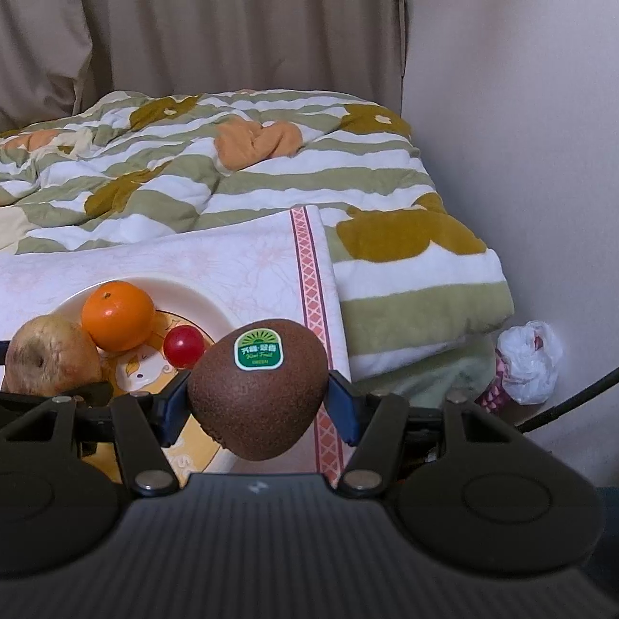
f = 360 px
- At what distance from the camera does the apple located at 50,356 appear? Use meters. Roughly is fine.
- I'd say 0.20m.
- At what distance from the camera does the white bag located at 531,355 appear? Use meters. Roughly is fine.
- I'd say 0.51m.
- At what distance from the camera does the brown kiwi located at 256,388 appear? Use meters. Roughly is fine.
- I'd say 0.11m.
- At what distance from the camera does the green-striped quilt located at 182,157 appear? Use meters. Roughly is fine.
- I'd say 0.75m.
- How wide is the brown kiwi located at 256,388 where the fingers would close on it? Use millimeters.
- I'd estimate 47mm.
